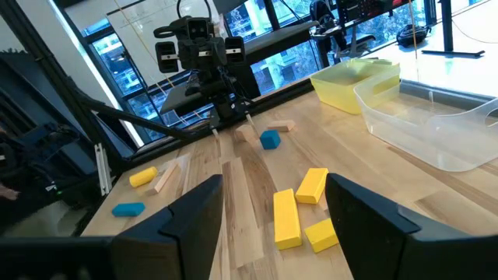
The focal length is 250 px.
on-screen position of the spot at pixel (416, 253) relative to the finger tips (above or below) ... Below.
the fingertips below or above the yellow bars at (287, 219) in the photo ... Above.
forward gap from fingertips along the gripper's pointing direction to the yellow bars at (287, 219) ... 6.4in.
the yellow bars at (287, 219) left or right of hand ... Right.
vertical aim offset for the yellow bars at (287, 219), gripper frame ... 5.7in down.
